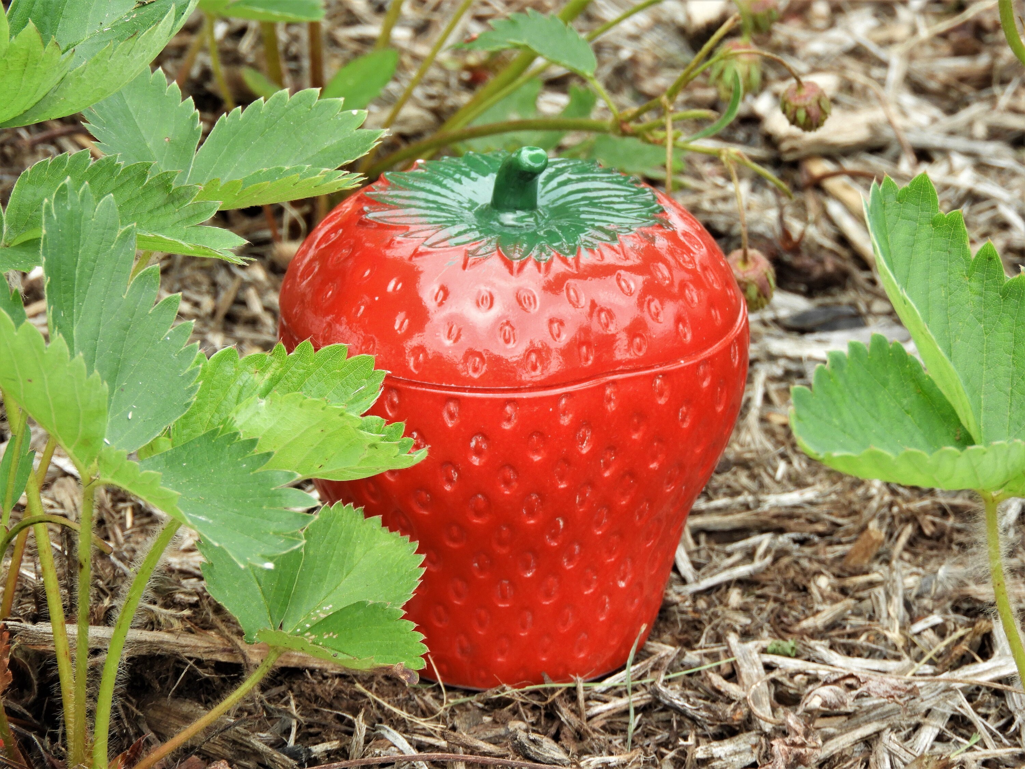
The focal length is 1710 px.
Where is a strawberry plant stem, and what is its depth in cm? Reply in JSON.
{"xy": [52, 602], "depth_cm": 39.3}
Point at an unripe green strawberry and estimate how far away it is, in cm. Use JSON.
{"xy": [753, 277], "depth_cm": 51.8}
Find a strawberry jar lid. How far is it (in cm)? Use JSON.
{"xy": [510, 274], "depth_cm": 43.3}
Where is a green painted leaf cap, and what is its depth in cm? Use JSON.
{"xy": [515, 204], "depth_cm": 45.4}
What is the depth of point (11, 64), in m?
0.363
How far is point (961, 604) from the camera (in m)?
0.536
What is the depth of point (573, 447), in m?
0.434
